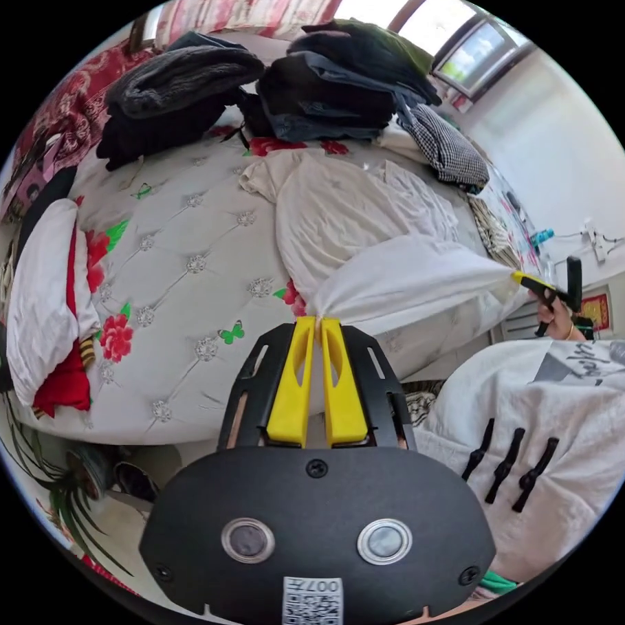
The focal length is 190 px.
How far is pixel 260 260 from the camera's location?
0.309 meters

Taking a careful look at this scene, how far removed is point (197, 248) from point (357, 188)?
1.172ft

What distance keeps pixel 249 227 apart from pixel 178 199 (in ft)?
0.585

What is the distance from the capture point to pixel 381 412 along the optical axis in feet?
0.212

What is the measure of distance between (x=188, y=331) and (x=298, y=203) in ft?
0.996

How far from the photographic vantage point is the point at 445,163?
1.331ft

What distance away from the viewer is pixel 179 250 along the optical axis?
279 millimetres

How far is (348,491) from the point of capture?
0.127 ft

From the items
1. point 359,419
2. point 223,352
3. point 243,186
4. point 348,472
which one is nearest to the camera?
point 348,472

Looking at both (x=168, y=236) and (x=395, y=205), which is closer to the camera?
(x=168, y=236)

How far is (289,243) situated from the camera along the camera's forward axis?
12.79 inches

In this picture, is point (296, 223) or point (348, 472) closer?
point (348, 472)

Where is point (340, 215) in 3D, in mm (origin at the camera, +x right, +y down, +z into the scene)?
(55, -195, 359)

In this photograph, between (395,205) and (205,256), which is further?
(395,205)

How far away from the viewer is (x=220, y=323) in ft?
0.884

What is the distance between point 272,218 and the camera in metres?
0.332

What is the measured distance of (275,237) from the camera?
1.066 feet

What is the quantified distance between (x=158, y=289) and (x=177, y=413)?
19.4 cm

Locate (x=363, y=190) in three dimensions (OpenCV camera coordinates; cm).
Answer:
(11.4, -28.3, 38.6)

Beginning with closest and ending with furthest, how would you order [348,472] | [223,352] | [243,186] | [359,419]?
[348,472], [359,419], [223,352], [243,186]

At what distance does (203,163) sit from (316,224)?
319 mm

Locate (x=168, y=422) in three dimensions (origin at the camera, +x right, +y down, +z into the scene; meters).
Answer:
(-0.218, 0.161, 0.212)

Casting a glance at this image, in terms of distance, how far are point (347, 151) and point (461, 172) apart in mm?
410
